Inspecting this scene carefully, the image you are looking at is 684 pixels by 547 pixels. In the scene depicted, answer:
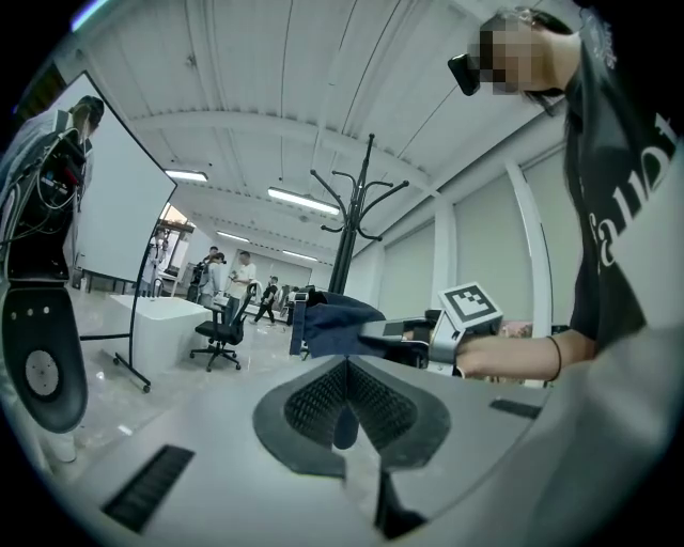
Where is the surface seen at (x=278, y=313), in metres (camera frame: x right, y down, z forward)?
(-2.357, 1.438, 5.445)

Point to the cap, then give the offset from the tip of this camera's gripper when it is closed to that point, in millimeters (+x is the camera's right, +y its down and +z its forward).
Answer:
(333,321), offset (-24, 21, 137)

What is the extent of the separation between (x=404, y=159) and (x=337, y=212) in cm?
129.4

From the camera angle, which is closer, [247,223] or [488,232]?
[488,232]

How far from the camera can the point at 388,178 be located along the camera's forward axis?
6.912 ft

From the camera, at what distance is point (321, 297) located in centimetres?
28.3

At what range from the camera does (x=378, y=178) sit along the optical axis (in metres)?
2.152

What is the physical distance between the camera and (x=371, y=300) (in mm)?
3222

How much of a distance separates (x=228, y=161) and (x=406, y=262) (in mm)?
3574

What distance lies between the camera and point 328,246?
492.7cm

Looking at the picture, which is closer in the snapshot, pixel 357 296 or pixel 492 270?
pixel 492 270

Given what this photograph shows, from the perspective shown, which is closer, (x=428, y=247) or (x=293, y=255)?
(x=428, y=247)

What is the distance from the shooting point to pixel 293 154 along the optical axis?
6.334 ft

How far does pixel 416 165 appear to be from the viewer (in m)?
1.756

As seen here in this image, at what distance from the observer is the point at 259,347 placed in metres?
2.703

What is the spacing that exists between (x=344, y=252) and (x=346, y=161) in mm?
2043

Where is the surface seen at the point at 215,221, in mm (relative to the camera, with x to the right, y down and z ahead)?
(-4146, -1669, 4250)

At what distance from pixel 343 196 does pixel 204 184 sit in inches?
126.01
